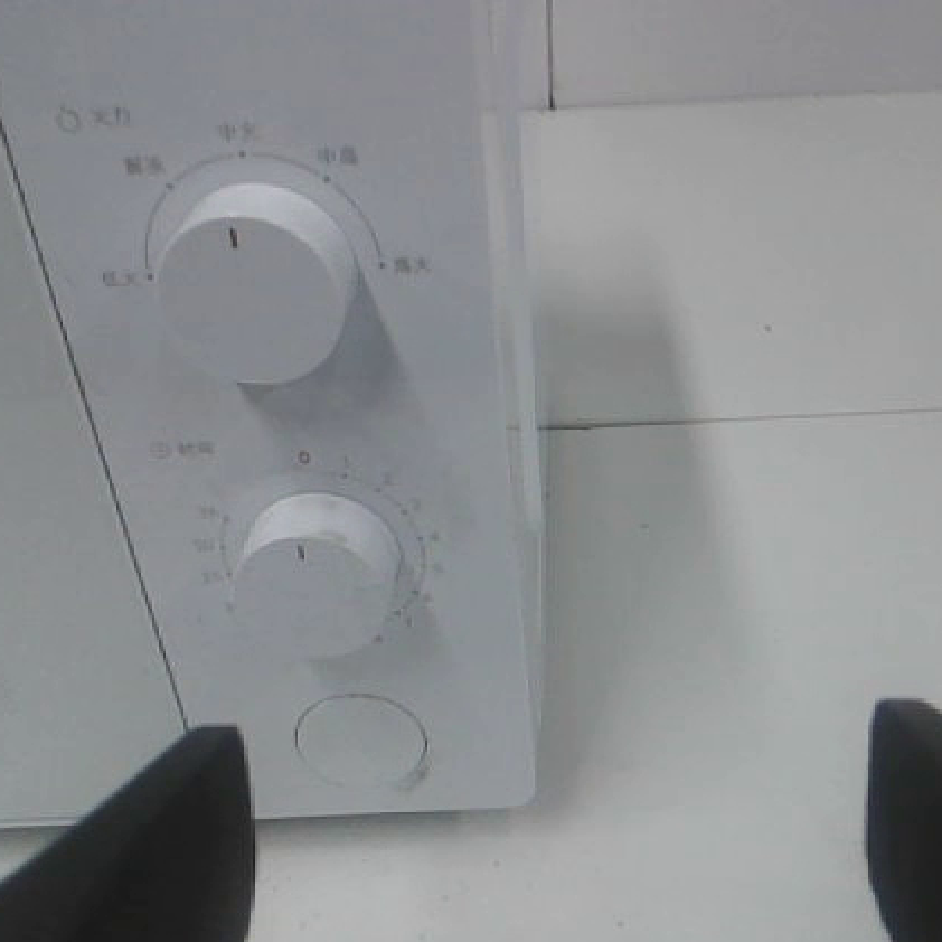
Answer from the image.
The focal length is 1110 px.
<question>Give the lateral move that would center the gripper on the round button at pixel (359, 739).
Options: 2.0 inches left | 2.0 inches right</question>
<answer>2.0 inches left</answer>
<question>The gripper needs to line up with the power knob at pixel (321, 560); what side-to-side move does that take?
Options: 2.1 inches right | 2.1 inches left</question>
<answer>2.1 inches left</answer>
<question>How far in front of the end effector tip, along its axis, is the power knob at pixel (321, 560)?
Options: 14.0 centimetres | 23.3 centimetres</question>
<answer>14.0 centimetres</answer>
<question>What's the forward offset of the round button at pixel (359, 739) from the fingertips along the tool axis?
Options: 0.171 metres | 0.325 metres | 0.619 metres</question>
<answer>0.171 metres</answer>
